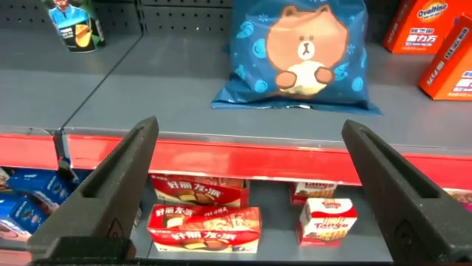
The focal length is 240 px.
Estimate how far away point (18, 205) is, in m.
0.515
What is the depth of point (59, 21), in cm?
37.4
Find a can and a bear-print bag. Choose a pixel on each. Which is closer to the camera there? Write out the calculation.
Can: pixel (72, 15), depth ≈ 37.7 cm
Bear-print bag: pixel (299, 55), depth ≈ 26.0 cm
Depths: 26.0 < 37.7
Closer to the camera: bear-print bag
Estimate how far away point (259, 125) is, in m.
0.282
